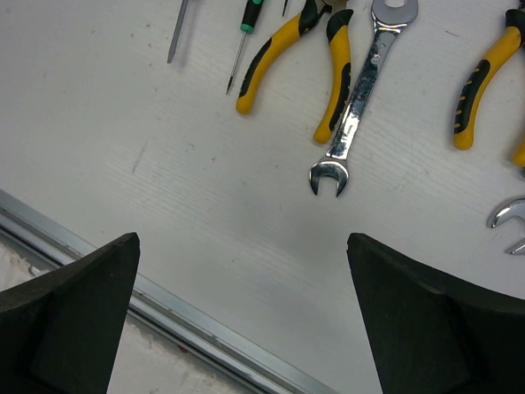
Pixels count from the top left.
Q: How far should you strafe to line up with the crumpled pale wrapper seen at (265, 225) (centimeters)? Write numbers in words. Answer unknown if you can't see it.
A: unknown
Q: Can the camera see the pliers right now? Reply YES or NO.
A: YES.
